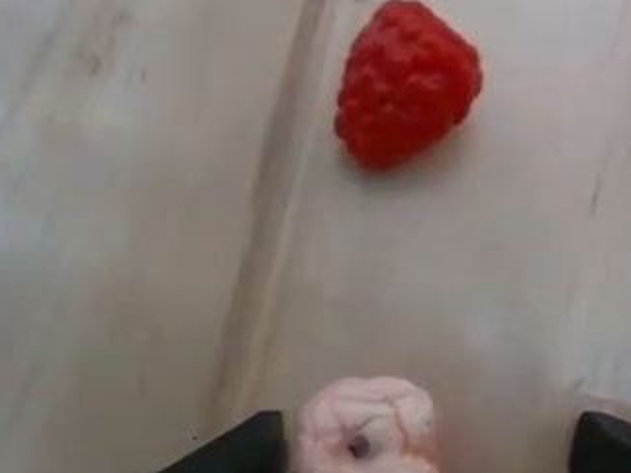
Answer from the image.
To center the raspberry at (406, 81) on the gripper's axis, what sideways and vertical motion is required? Roughly is fine. In the plane at right angles to the fingers, the tool must move to align with the raspberry at (406, 81) by 0 cm to the left and 6 cm up.
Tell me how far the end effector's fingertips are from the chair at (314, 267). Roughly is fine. I can't tell, because I don't see any chair.
